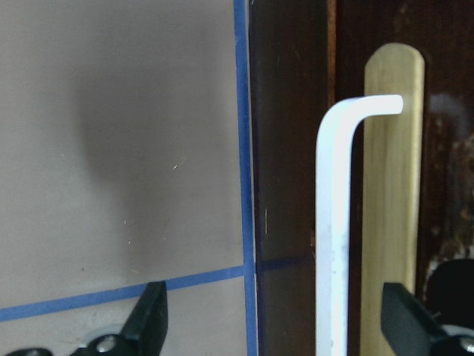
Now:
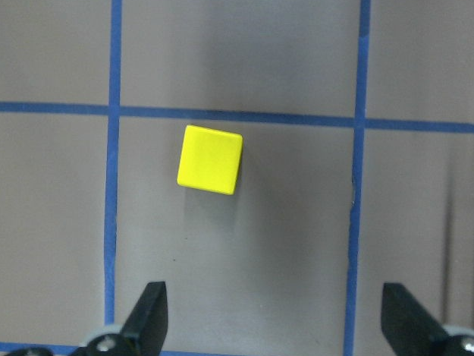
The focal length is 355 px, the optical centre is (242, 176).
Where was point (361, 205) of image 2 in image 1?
out of view
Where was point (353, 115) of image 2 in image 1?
out of view
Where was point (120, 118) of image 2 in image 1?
out of view
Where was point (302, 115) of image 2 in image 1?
out of view
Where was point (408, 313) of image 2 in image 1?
on the gripper
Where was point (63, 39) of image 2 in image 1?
out of view
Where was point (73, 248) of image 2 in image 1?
out of view
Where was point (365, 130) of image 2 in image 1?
out of view
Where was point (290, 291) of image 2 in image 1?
out of view
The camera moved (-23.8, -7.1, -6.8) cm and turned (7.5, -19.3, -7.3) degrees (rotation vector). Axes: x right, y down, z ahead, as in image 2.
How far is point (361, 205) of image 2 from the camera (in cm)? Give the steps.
Same point in image 1: out of view, so can't triangulate
Estimated depth ~ 34.3 cm
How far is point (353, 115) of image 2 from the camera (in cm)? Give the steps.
Same point in image 1: out of view, so can't triangulate
Estimated depth ~ 33.8 cm
